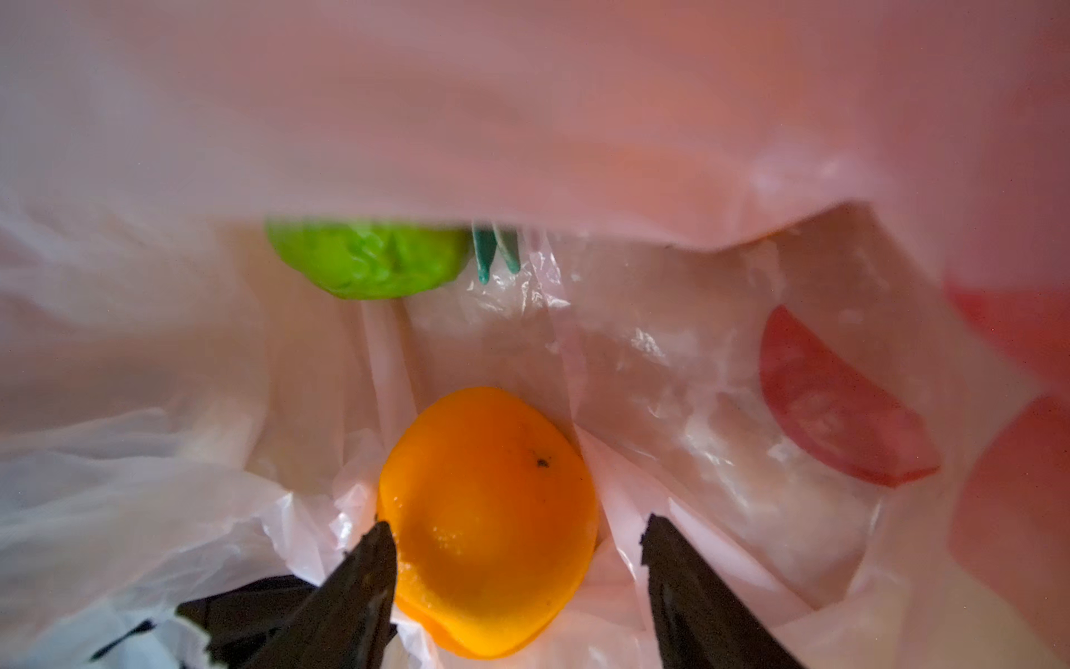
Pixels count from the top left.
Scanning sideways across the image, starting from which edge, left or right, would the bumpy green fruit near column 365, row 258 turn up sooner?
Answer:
left
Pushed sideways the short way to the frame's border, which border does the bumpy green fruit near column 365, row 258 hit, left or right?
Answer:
left
